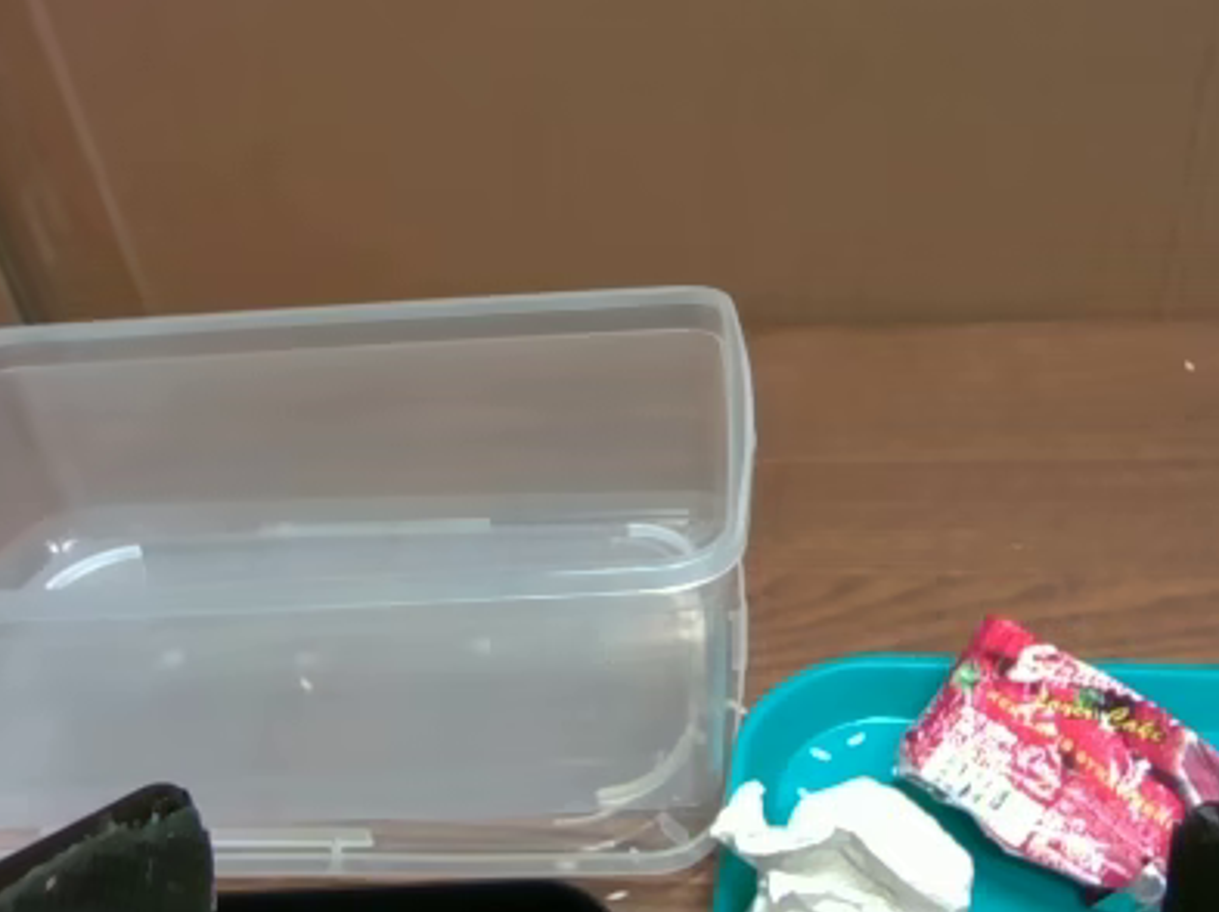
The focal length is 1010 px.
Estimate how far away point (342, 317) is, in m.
0.40
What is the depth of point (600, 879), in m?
0.29
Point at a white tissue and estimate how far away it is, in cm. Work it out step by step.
Pixel: (863, 870)
Edges: (752, 910), (966, 910)
Span in pixels = 966 - 752 = 214 px
Real span ~ 5.1 cm
Depth = focal length * real span / span in pixels = 1010 * 5.1 / 214 = 24.1 cm
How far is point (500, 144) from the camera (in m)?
0.59
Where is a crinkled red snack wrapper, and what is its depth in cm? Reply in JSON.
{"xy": [1043, 746], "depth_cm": 29.2}
